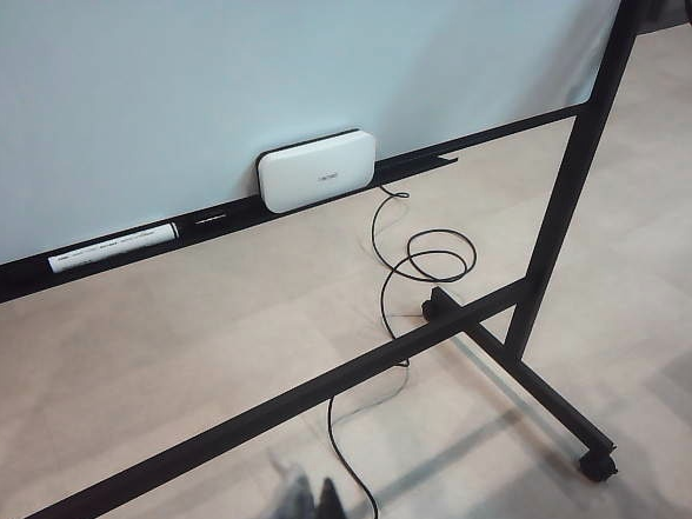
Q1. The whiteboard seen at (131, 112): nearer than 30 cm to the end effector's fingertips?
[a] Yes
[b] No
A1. [b]

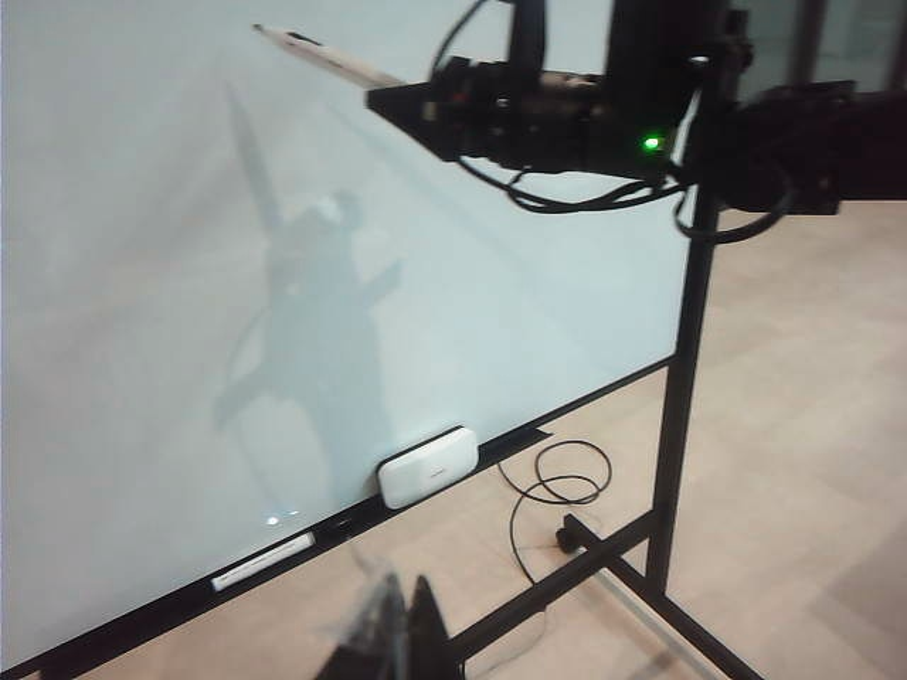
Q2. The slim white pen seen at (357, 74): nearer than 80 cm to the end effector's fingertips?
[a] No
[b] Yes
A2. [b]

